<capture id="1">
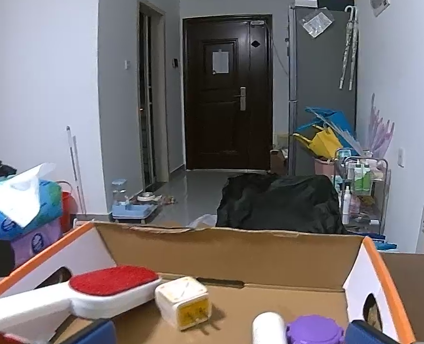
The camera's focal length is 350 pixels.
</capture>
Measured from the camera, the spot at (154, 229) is forty-one centimetres away.
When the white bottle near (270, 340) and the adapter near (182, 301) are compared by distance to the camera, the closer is the white bottle.
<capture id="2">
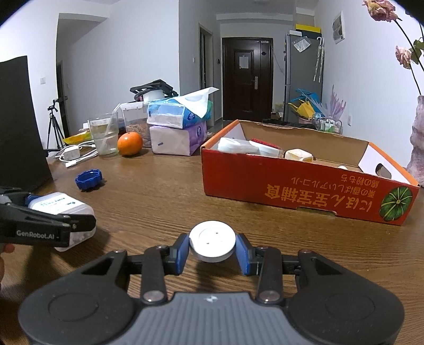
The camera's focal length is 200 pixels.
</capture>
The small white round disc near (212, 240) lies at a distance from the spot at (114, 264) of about eight centimetres.
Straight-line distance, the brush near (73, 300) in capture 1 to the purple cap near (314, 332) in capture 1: twenty-one centimetres.
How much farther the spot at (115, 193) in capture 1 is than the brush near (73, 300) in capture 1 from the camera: two hundred sixty-one centimetres.
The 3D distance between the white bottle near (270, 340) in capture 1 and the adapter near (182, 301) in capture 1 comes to nine centimetres.
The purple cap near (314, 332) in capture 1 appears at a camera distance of twenty-seven centimetres.
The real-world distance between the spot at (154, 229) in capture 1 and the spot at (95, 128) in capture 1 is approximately two hundred forty-five centimetres.
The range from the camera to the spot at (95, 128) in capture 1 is two hundred sixty-seven centimetres.
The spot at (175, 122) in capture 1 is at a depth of four hundred fifty-six centimetres.
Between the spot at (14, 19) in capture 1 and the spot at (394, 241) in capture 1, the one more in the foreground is the spot at (394, 241) in capture 1.
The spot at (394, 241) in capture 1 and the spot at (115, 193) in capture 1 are two hundred fifteen centimetres apart.
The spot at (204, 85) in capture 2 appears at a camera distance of three hundred forty-four centimetres.
